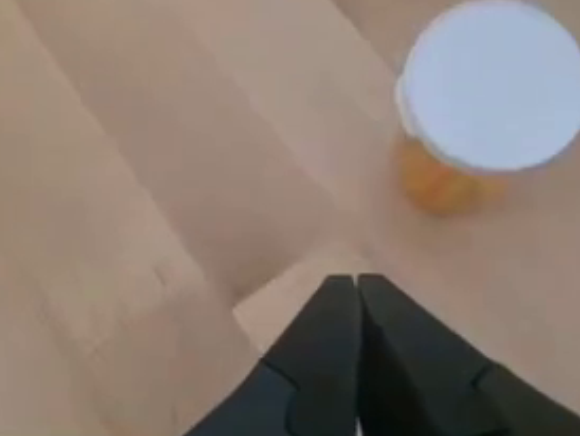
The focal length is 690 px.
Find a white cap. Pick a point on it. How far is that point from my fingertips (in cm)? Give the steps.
Where the fingertips would meet: at (349, 313), depth: about 10.9 cm
White cap: at (492, 87), depth: about 16.9 cm
Ahead = object depth - fingertip depth = 16.9 - 10.9 = 6.0 cm
Right of the fingertips: about 4.1 cm
Down from the fingertips: about -4.5 cm
Straight-line distance = sqrt(ahead^2 + right^2 + down^2) = sqrt(6.0^2 + 4.1^2 + (-4.5)^2) = 8.5 cm
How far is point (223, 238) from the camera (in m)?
0.23
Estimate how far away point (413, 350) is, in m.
0.08
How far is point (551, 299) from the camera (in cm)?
22.2
